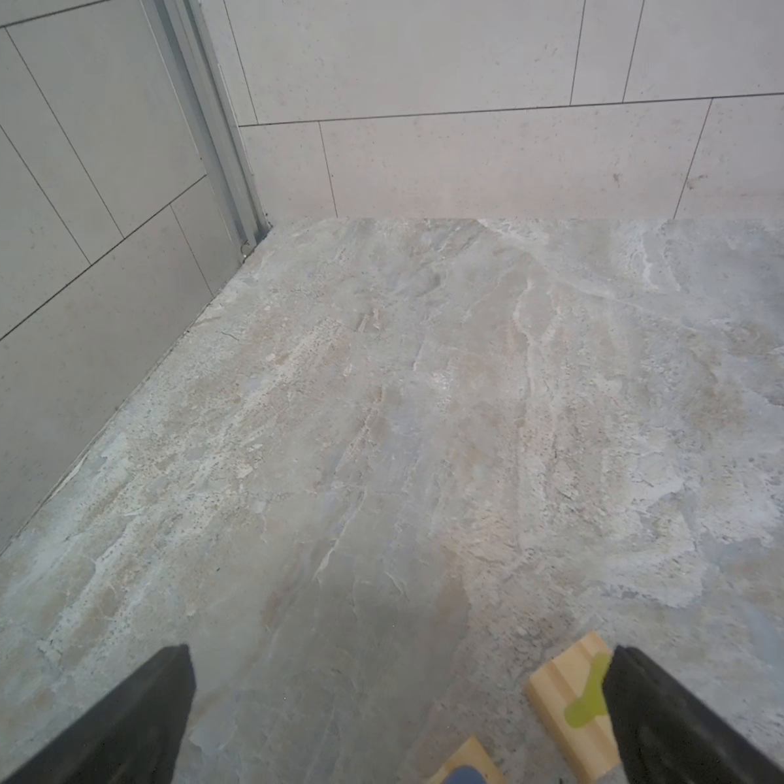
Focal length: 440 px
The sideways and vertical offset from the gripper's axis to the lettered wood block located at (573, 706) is 5.8 centimetres to the right and 5.3 centimetres down.
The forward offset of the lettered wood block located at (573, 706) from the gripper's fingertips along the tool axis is 2.6 centimetres.
